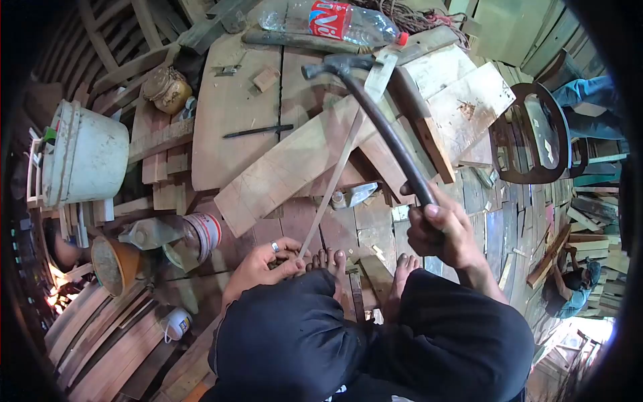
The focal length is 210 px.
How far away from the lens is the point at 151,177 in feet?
1.533

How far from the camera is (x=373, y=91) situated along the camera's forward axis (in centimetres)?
27.8

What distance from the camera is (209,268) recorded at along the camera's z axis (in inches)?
42.40

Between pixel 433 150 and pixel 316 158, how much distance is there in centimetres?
19.6

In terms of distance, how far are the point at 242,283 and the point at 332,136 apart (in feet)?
0.894

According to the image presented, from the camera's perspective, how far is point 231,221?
33.7 cm

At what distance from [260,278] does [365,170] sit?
0.789ft

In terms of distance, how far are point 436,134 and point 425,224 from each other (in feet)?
0.544

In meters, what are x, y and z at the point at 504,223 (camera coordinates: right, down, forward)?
(1.226, 0.116, 0.939)

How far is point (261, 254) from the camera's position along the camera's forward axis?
29.2 cm

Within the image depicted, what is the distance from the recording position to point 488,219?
0.962 meters

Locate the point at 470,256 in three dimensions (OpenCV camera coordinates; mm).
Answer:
(186, 62, 197)

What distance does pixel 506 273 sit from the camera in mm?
918

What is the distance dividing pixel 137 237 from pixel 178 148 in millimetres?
381

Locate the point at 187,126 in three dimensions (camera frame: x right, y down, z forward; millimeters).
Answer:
(-314, -189, 394)

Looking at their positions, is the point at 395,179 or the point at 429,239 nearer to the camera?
the point at 429,239

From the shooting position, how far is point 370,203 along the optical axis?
1.013 m

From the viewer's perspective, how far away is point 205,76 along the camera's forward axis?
34.9cm

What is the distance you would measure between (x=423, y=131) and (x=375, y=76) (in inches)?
4.69
